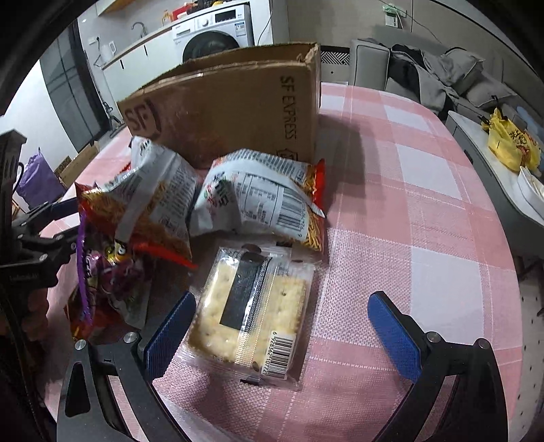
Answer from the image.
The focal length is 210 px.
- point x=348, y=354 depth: 0.11 metres
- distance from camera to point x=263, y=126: 0.15 metres
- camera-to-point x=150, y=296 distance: 0.14 metres
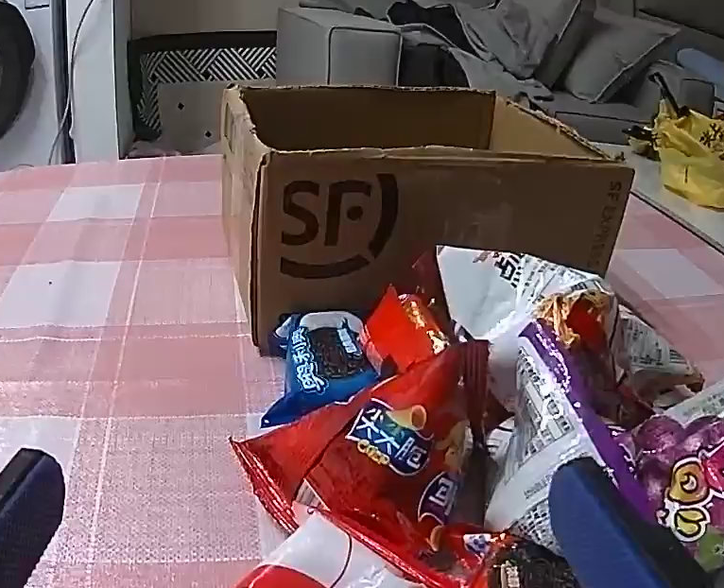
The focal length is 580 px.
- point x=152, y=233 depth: 0.50 metres
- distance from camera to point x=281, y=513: 0.24 metres
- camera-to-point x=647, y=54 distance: 2.50 metres
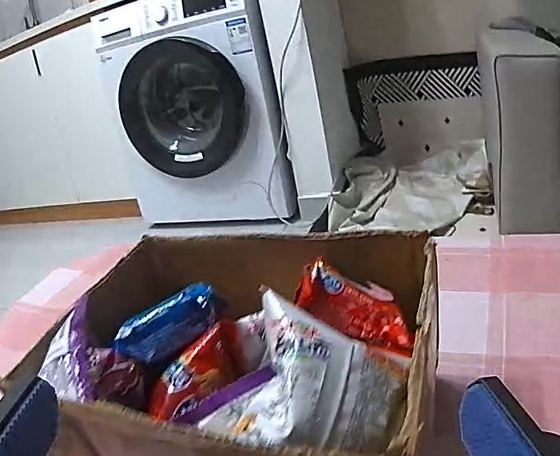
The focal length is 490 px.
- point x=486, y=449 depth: 0.09 metres
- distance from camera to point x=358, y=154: 2.68 metres
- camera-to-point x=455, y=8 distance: 2.37 metres
